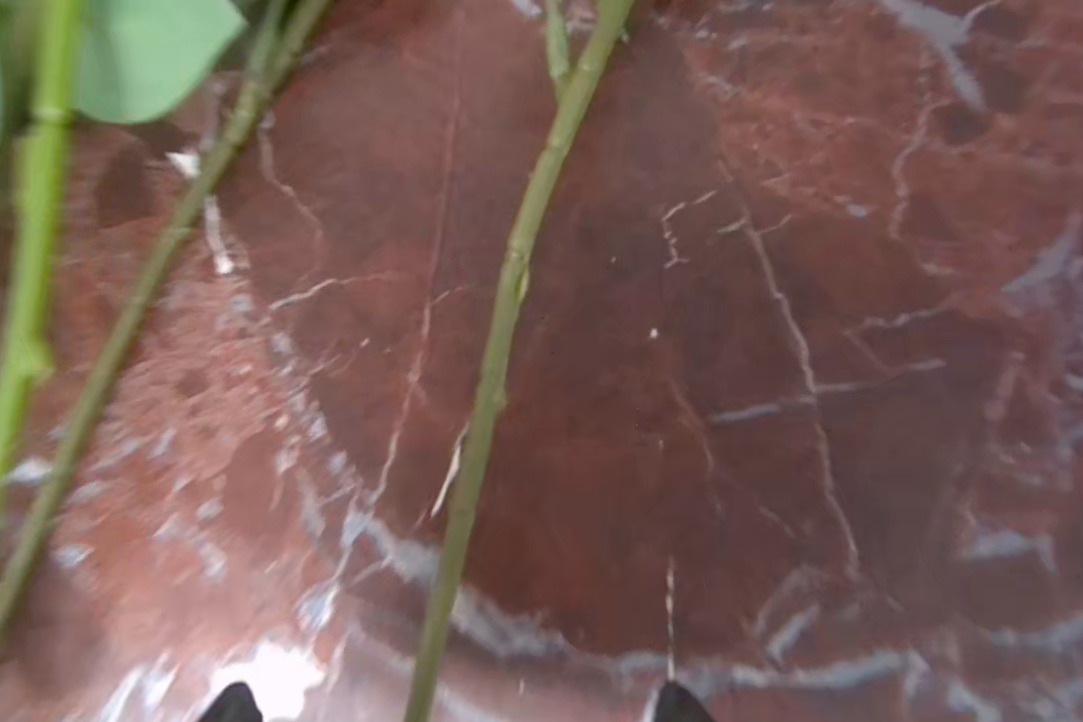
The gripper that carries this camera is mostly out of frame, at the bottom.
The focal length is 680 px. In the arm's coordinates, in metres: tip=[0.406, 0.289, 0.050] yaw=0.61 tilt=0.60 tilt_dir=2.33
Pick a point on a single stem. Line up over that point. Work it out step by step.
Single stem: at (486, 390)
Spot straight below the gripper: (457, 632)
Gap right in the image ≈ 0.007 m
Gap up in the image ≈ 0.044 m
Image right, in the arm's axes = (cos(yaw), sin(yaw)) = (cos(0.61), sin(0.61)) = (0.820, 0.573)
Image up, in the arm's axes = (-sin(yaw), cos(yaw)) = (-0.573, 0.820)
Move = gap right · image right + gap up · image up = 0.007 · (0.820, 0.573) + 0.044 · (-0.573, 0.820) = (-0.019, 0.040) m
New position = tip + move = (0.406, 0.289) + (-0.019, 0.040) = (0.387, 0.329) m
Distance to move = √((-0.019)² + 0.040²) = 0.044 m
Lined up already (within 0.02 m)? 0.044 ≥ 0.02, so no
